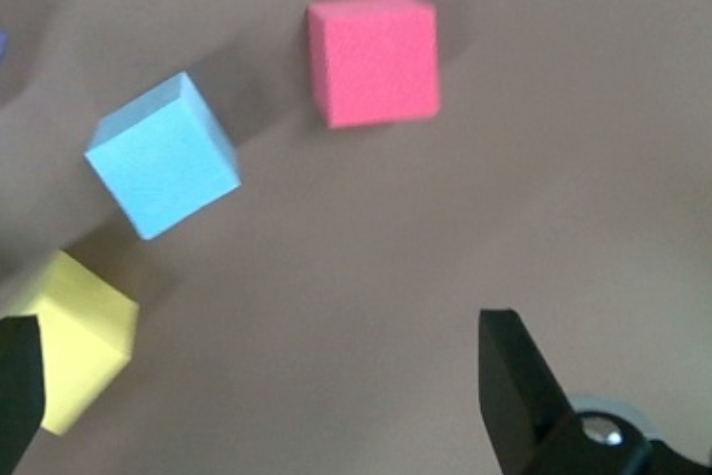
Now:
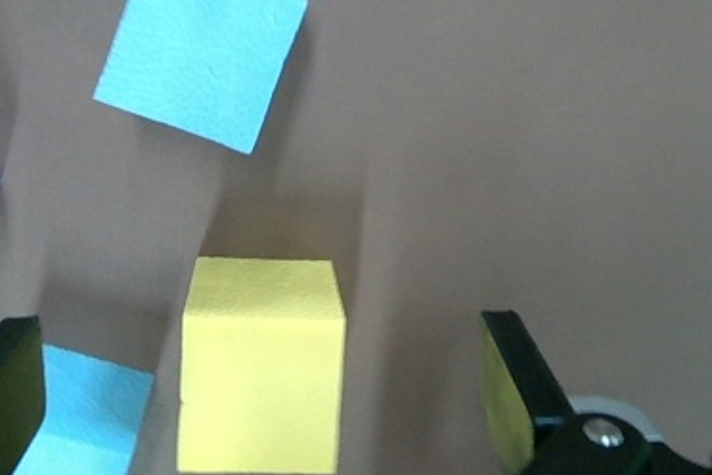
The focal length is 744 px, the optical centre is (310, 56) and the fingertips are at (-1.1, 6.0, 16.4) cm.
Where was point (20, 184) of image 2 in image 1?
out of view
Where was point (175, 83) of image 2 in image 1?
[136, 178]
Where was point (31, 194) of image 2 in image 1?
out of view
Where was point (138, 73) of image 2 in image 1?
[119, 159]
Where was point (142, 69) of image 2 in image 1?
[123, 158]
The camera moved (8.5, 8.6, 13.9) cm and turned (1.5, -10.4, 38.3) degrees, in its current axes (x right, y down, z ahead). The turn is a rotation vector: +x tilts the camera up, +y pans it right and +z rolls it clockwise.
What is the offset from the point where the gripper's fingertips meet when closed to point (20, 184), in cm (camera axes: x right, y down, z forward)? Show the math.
Same point in image 1: out of view, so can't triangulate
Depth ≈ 32.2 cm
Right of the camera ≈ -12.7 cm
Down from the camera ≈ 5.6 cm
From the fingertips = (right, down, depth) − fingertips = (-12.7, 5.6, 32.2) − (-1.1, 6.0, 16.4) = (-11.6, -0.4, 15.8) cm
Between the fingers? no
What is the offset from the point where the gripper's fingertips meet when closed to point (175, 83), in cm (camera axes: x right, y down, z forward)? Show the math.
Same point in image 1: (136, 178)
Lens distortion: small
Without the rotation = (136, 178) rotated by (-1.5, 10.4, -38.3) degrees = (381, 233)
Shift in x = 381 − 175 = 206 px
Pixels from centre = 381 − 310 = 71 px
Depth = (focal length × move right − pixels from centre × move ahead) / shift = (744 × 8.5 − 71 × 13.9) / 206 = (6324 − 986.9) / 206 = 5337.1 / 206 = 25.9 cm
Right of the camera = (x − centre x) × depth / focal length = (175 − 310) × 25.9 / 744 = -4.7 cm
Down from the camera = (y − centre y) × depth / focal length = (83 − 56) × 25.9 / 744 = 0.9 cm
From the fingertips = (right, down, depth) − fingertips = (-4.7, 0.9, 25.9) − (-1.1, 6.0, 16.4) = (-3.6, -5.1, 9.5) cm
Between the fingers? no
